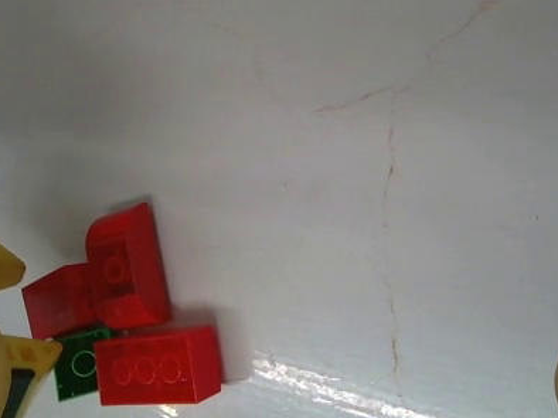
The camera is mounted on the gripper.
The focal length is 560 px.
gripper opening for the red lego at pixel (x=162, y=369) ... 31 millimeters
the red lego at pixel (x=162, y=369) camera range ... 263 millimeters
